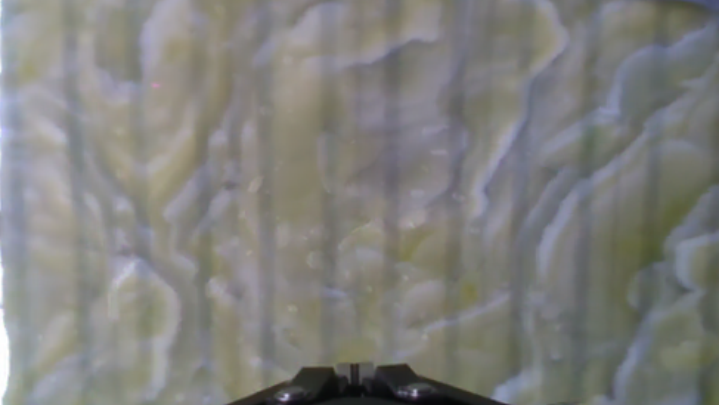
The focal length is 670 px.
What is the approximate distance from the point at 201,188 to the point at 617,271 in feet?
0.88

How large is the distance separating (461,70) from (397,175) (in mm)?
75

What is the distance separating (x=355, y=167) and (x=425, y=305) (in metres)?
0.10

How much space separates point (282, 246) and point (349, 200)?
52 millimetres

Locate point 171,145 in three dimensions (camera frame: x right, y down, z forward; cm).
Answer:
(-11.8, -3.6, 42.2)

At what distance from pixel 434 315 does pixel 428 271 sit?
0.03 meters

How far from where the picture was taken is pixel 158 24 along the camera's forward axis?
1.349 ft

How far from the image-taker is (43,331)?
44.5 centimetres

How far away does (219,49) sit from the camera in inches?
16.22

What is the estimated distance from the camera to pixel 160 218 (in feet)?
1.41

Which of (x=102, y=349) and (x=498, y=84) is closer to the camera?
(x=498, y=84)

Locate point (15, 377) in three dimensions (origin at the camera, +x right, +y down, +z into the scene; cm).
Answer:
(-22.8, 11.6, 45.0)

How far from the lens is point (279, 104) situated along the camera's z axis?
41.6 cm

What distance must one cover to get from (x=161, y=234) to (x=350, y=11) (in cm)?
18.5

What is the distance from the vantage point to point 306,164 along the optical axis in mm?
420

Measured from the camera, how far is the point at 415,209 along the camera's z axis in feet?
1.38

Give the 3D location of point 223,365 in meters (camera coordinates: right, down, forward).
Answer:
(-0.089, 0.107, 0.442)

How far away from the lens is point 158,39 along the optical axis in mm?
413

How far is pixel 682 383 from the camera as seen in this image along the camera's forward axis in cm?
42.8
